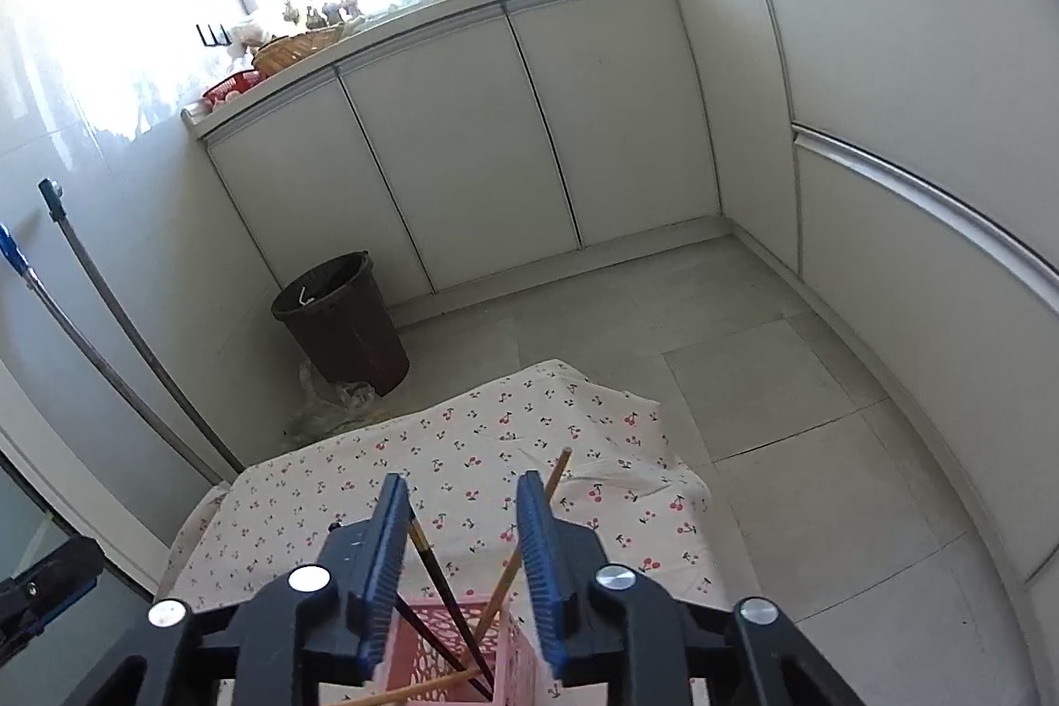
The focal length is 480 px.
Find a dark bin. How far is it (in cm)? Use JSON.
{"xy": [331, 309], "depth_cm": 97.7}
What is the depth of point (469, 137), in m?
1.017
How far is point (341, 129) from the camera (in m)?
1.003
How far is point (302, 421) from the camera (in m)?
1.119
